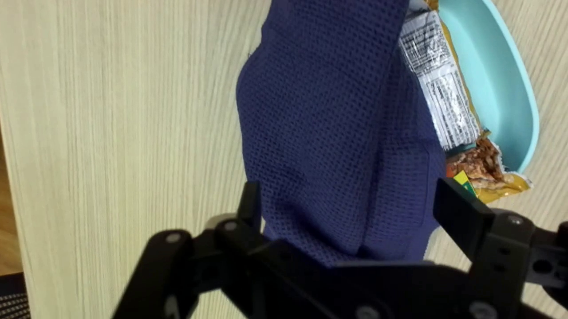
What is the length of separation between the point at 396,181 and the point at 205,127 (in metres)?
0.190

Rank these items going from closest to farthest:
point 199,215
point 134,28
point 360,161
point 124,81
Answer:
1. point 360,161
2. point 134,28
3. point 124,81
4. point 199,215

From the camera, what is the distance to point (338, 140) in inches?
8.39

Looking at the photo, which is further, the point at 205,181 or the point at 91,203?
the point at 91,203

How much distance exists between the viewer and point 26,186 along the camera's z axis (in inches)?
16.36

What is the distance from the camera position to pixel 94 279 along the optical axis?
439 millimetres

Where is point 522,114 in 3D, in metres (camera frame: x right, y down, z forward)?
(0.167, -0.030, 0.230)

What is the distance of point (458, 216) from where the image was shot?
0.134 metres

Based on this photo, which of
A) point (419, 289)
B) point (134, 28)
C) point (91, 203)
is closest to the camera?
point (419, 289)

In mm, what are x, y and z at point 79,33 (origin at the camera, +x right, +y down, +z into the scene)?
(-209, -124, 326)

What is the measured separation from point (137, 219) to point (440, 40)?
361 millimetres

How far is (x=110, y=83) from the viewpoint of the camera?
33.5 cm

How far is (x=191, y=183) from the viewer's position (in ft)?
1.145

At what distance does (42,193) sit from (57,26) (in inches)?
8.32

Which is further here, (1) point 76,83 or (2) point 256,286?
(1) point 76,83

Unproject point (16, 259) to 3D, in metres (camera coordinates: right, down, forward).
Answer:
(-1.379, 0.532, 1.654)

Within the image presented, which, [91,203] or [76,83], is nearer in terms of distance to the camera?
[76,83]

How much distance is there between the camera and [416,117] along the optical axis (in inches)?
8.78

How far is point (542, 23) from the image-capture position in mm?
230

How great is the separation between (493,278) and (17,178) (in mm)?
517

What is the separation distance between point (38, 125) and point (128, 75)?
0.145 meters

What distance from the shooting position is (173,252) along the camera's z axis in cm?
9.7
